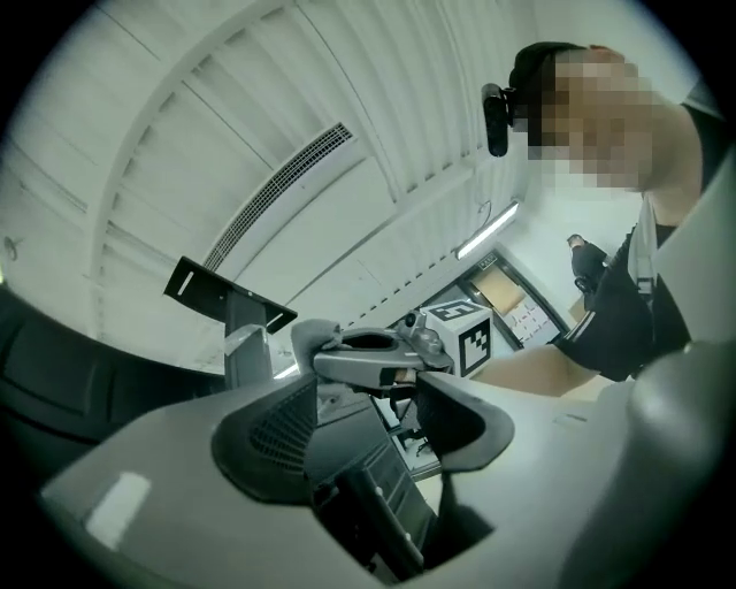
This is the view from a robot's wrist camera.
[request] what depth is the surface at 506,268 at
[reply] 266.9 cm
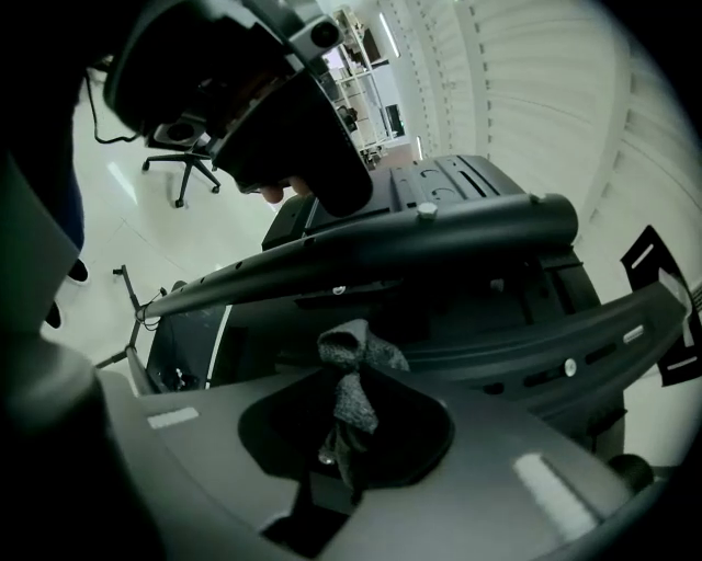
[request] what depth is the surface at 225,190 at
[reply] 119.4 cm
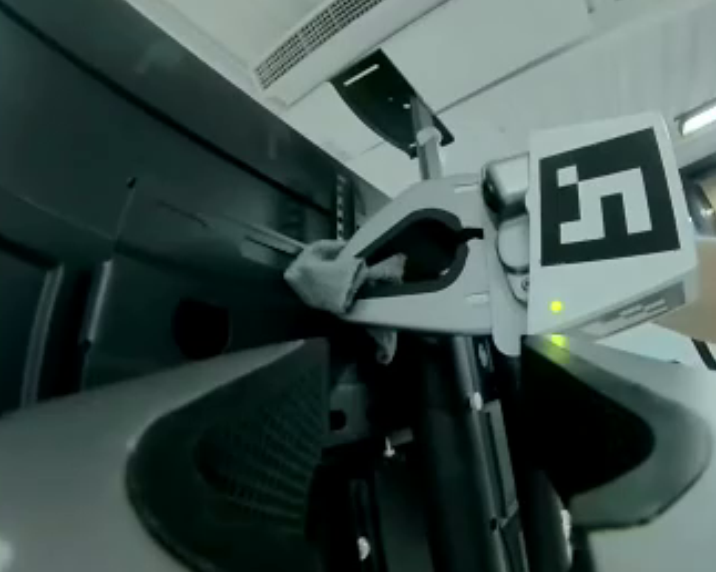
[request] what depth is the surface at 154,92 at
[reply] 24.0 cm
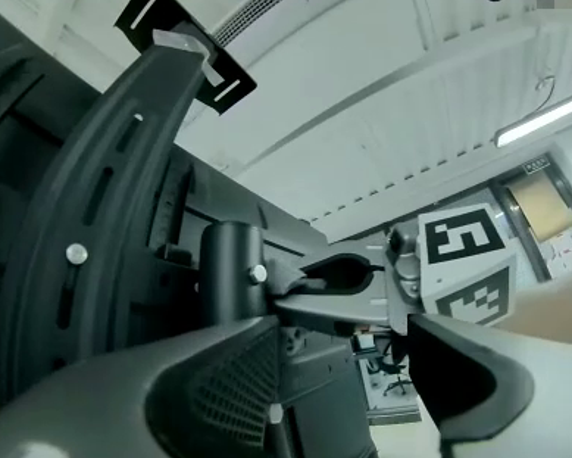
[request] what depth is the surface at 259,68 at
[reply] 103.6 cm
